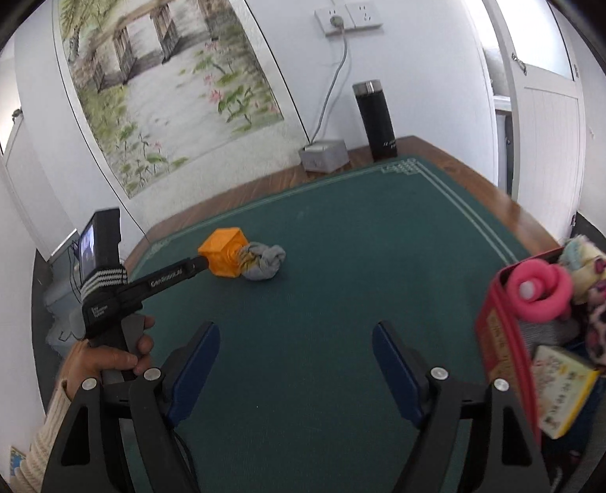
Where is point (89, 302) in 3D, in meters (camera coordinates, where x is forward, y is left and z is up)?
(0.141, 0.180, -0.044)

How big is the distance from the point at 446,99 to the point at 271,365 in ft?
2.784

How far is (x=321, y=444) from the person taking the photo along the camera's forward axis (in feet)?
0.445

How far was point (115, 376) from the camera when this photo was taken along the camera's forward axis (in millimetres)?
149

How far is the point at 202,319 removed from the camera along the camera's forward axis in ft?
0.938

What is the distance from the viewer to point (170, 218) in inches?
29.95

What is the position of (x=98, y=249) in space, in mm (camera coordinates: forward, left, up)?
(165, 190, 1)

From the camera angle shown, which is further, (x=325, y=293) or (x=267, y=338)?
(x=325, y=293)

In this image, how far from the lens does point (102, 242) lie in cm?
17.1

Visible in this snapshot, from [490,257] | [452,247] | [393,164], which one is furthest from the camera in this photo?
[393,164]

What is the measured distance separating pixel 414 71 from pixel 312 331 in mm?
762

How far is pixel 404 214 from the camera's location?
1.091ft

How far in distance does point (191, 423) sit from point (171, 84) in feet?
2.701

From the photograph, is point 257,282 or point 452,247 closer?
point 452,247

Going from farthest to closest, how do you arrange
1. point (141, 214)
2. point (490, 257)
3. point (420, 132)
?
point (141, 214)
point (420, 132)
point (490, 257)

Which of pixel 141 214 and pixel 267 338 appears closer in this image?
pixel 267 338

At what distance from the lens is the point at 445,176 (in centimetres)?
39.2

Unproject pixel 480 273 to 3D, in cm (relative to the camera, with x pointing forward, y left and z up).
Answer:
(20.8, -19.2, -2.6)

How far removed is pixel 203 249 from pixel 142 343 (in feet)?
0.551

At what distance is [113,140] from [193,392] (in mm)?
933

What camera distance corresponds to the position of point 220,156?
692mm

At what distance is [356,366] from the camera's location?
0.603ft

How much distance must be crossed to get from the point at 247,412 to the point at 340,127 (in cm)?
71.5
